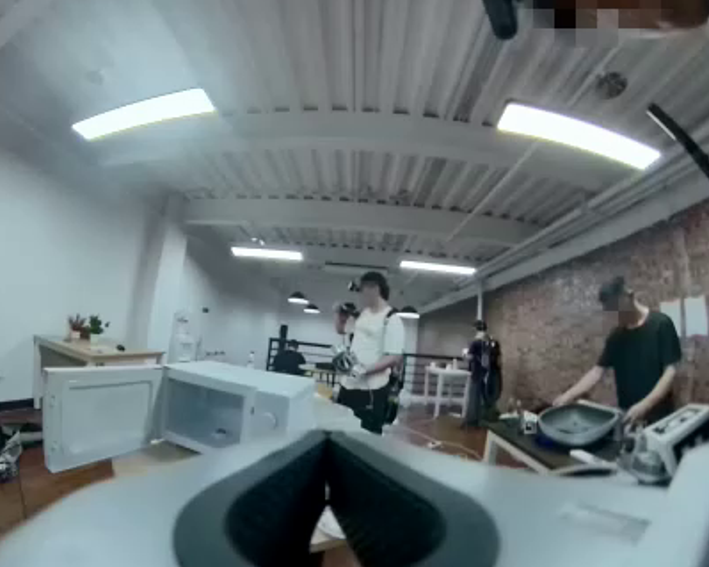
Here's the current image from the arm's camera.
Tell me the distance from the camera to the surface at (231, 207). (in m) 3.44
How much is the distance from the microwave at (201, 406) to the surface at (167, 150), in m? 2.34
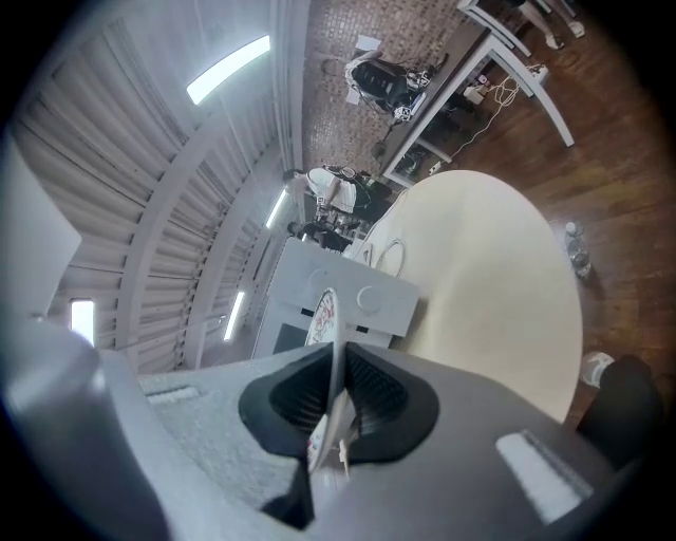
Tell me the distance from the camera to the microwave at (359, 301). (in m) 0.24
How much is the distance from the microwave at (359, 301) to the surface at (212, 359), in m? 4.49
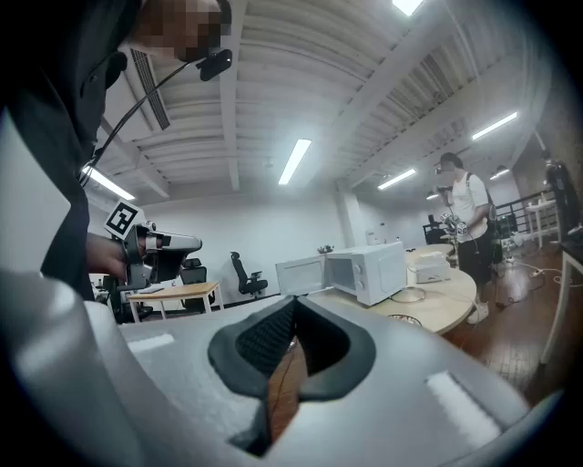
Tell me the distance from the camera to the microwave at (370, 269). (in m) 0.53
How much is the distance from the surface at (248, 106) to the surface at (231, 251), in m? 2.68
